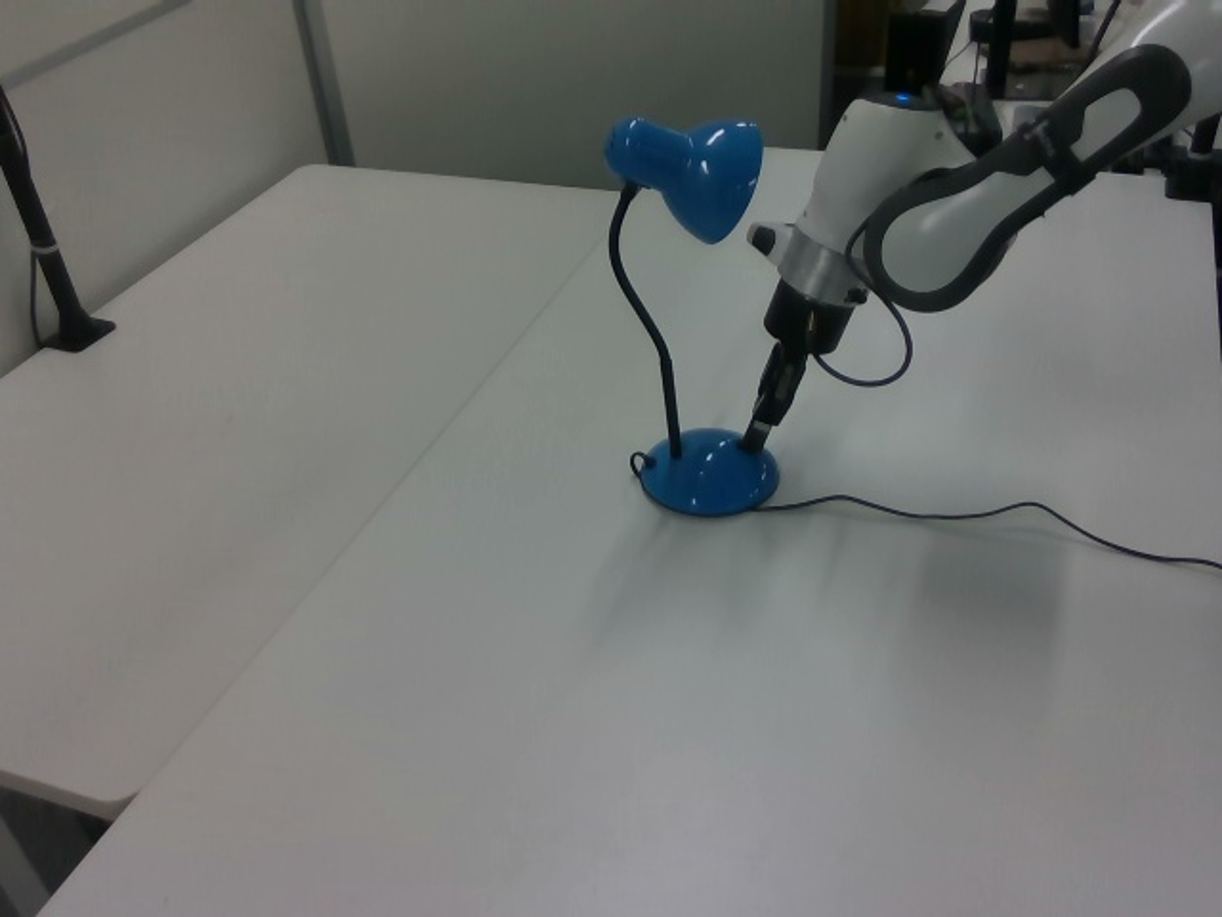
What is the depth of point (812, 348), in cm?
106.6
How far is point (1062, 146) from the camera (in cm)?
84.3
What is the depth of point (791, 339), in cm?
106.5
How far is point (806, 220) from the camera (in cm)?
102.5
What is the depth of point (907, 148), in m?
0.963
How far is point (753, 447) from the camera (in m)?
1.151
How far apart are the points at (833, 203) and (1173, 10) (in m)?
0.288
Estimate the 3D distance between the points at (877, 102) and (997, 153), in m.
0.139
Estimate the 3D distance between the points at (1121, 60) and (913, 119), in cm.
17.4
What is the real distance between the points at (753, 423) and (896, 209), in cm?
30.1
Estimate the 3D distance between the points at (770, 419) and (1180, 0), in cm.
47.7
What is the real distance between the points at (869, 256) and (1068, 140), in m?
0.168
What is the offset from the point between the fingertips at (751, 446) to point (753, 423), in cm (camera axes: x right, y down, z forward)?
-0.1, -2.2, -2.1
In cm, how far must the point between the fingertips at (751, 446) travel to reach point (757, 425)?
3.5
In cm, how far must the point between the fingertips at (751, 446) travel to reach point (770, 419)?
6.0
